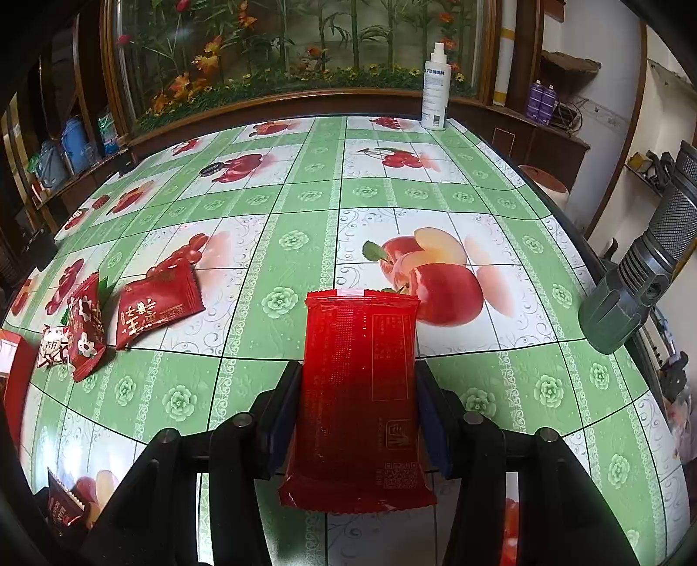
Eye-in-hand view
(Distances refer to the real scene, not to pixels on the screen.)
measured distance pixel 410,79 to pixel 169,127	1122 mm
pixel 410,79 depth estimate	866 mm
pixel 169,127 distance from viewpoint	827 mm
